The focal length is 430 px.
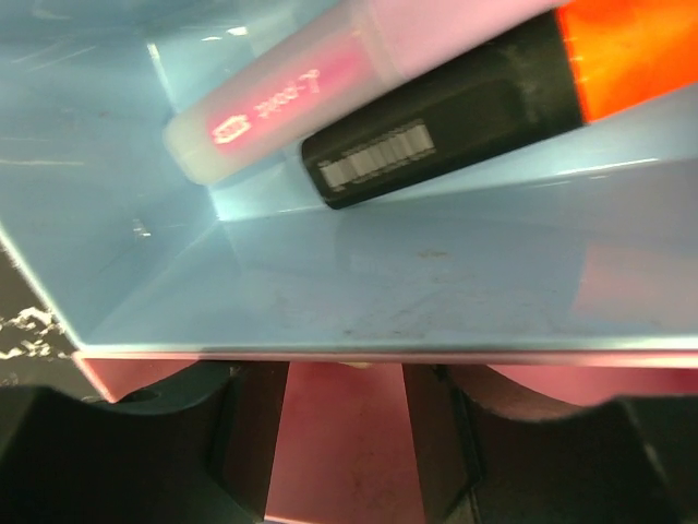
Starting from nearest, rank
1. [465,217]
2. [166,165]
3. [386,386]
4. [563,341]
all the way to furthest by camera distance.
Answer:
[563,341]
[465,217]
[166,165]
[386,386]

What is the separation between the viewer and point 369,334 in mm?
85

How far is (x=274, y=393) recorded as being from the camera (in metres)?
0.120

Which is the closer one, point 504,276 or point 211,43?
point 504,276

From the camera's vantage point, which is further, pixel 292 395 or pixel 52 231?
pixel 292 395

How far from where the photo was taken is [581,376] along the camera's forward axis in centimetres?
14.5

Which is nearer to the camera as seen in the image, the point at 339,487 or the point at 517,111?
the point at 517,111

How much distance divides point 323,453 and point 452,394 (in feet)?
0.267

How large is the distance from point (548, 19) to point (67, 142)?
0.383 ft

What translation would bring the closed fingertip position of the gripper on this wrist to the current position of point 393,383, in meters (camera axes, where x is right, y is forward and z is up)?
(0.018, 0.015, -0.026)

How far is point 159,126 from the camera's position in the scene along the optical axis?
0.137m

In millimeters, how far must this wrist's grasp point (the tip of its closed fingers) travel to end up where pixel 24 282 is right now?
190

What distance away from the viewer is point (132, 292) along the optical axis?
4.75 inches

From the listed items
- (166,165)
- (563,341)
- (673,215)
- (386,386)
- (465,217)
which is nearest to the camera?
(563,341)

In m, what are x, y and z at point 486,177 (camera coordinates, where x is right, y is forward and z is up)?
(0.041, 0.127, 0.026)

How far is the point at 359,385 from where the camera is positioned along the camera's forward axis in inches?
6.62

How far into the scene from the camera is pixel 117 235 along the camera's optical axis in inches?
4.64

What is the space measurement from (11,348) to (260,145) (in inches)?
10.16

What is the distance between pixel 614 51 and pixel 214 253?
116 mm

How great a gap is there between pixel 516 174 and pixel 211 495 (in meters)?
0.111

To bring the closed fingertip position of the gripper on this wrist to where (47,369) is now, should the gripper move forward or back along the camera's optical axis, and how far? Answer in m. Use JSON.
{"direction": "forward", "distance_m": 0.123}

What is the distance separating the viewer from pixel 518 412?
6.5 centimetres

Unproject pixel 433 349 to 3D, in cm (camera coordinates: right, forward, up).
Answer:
(1.5, 7.9, -1.6)

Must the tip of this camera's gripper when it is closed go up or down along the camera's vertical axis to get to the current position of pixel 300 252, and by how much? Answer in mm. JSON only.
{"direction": "up", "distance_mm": 23}

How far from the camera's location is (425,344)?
8.0 centimetres

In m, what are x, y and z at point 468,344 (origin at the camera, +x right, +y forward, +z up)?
(0.022, 0.078, -0.014)
